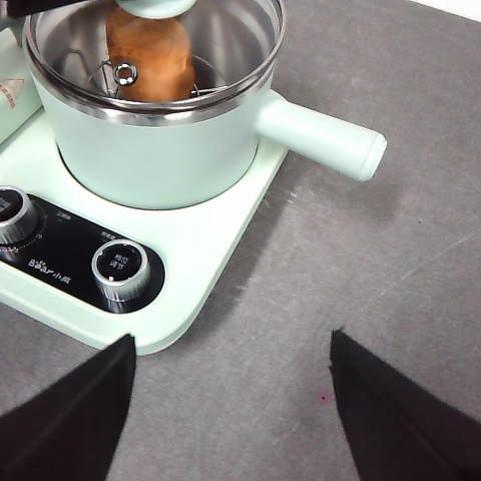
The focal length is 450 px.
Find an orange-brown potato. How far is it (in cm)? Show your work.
Pixel: (149, 51)
Edges: (108, 54), (190, 54)
Size in pixels = 190 - 108 = 82 px
Actual size ≈ 5.1 cm
Depth = focal length · actual size / size in pixels = 450 · 5.1 / 82 = 28.0 cm
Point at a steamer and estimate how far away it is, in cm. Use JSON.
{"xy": [165, 140], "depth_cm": 26.1}
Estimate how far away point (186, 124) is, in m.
0.255
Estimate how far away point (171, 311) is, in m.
0.278
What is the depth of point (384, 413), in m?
0.087
